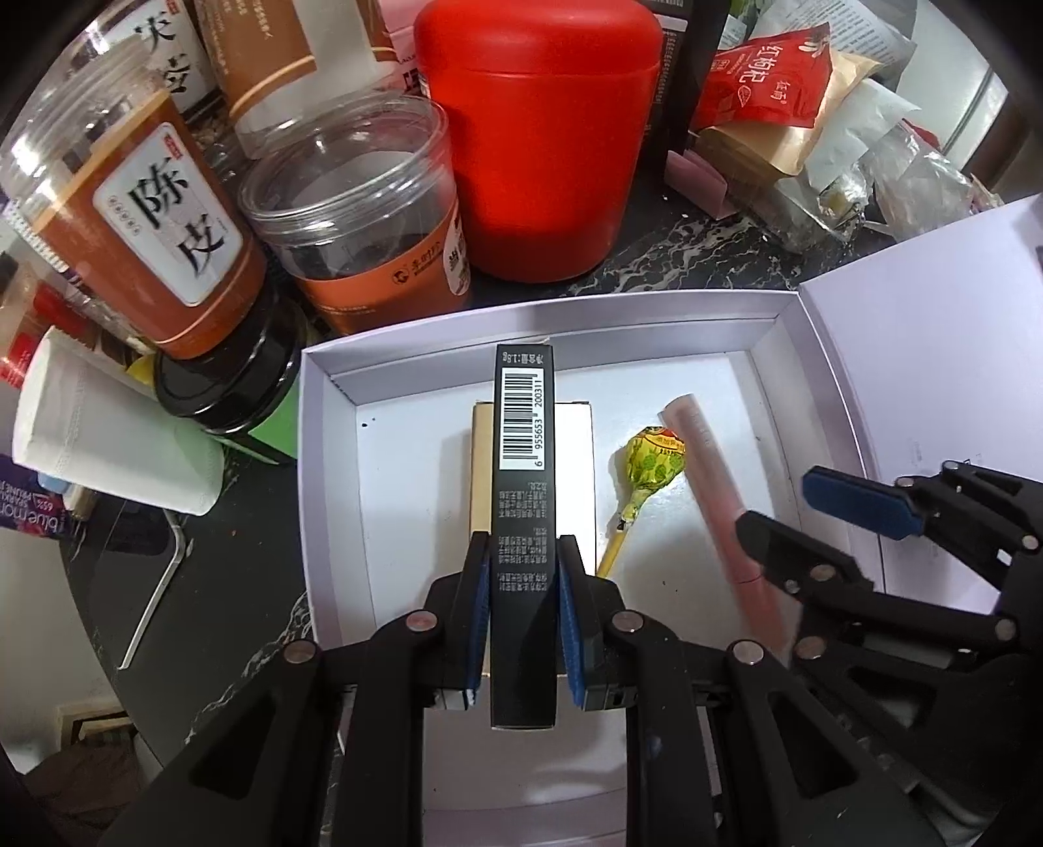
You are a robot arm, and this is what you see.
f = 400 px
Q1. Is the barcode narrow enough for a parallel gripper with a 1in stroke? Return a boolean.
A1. True

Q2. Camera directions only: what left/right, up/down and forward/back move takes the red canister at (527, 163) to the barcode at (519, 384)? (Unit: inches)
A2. left 0.1, down 3.6, back 0.7

